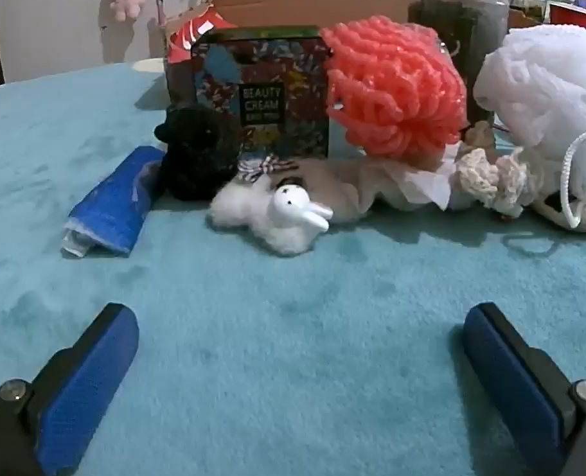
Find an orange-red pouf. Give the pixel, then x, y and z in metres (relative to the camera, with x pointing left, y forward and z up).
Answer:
[396, 87], at (-0.034, 0.120, 0.049)

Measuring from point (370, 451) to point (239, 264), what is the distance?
0.079 m

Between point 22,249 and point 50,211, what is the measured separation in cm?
3.1

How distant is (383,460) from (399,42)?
133mm

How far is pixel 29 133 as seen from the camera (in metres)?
0.265

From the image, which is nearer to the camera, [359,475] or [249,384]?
[359,475]

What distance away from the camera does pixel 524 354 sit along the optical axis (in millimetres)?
76

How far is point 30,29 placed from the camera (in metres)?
1.141

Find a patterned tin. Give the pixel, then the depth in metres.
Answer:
[261,94], 0.184 metres

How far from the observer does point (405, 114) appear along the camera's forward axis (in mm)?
123

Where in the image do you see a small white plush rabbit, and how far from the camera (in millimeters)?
(280, 216), 137 millimeters

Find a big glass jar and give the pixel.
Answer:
(460, 7)

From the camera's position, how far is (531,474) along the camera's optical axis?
7.0 cm

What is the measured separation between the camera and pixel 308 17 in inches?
18.22

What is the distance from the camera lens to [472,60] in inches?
6.63

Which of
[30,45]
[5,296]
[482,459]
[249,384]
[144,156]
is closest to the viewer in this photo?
[482,459]

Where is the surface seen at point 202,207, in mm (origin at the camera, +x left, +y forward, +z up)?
(40, 169, 13)

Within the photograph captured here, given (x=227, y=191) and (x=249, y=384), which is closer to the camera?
(x=249, y=384)

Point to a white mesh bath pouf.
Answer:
(566, 97)

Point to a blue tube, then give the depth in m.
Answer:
[110, 212], 0.141 m

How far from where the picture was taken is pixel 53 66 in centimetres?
124.6

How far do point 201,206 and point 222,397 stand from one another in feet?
0.312

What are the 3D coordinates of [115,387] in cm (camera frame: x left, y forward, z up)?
(4.8, 9.4, -4.2)
